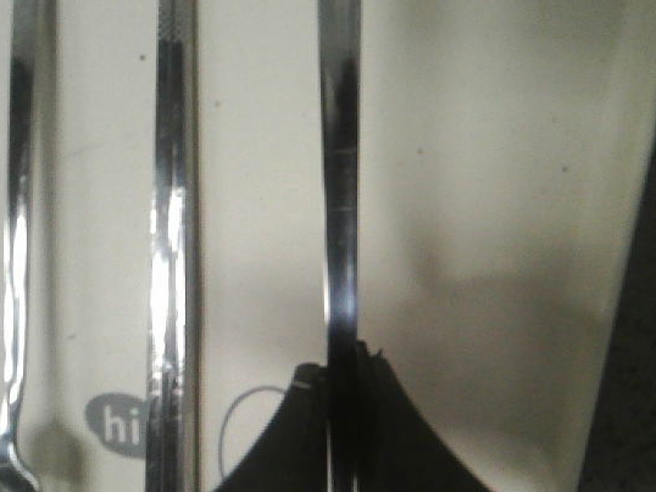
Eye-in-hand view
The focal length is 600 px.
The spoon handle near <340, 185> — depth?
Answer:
approximately 0.115 meters
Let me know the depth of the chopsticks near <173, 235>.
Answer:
approximately 0.161 meters
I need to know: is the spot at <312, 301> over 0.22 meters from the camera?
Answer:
no
